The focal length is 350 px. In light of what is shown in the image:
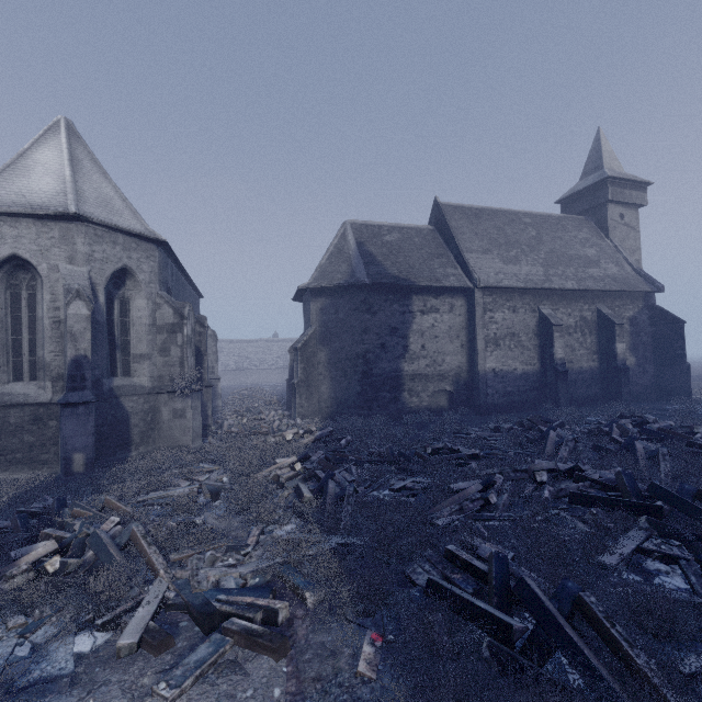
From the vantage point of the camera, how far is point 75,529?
5832 mm

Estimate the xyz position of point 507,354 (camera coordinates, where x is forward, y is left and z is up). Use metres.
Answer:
(19.31, -8.60, -0.21)

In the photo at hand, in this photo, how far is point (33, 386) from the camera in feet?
32.7

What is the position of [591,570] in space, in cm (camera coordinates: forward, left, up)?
(438, -301, -275)

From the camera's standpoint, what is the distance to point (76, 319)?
9.30m

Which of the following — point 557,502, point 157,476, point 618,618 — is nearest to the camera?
point 618,618

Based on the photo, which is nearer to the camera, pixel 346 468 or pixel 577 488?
pixel 577 488

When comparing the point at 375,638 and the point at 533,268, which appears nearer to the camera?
the point at 375,638

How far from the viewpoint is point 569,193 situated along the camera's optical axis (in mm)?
27062

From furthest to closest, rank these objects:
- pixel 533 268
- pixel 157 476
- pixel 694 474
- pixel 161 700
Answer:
pixel 533 268 > pixel 157 476 > pixel 694 474 > pixel 161 700

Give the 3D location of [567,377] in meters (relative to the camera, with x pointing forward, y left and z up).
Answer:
(18.89, -11.66, -1.45)

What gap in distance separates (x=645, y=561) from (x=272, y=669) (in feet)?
15.7

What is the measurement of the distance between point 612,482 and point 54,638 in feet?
29.1

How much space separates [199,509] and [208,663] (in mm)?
4089

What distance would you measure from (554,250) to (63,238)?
25009 millimetres

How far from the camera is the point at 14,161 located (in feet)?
35.6

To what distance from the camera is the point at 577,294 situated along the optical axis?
20.8 metres

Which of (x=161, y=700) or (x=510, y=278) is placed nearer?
(x=161, y=700)

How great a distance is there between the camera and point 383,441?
38.6ft

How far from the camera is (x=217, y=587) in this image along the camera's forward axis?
4738 millimetres

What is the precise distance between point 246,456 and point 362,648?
23.4 feet

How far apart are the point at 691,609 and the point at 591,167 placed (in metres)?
31.7

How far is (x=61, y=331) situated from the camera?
10047 millimetres
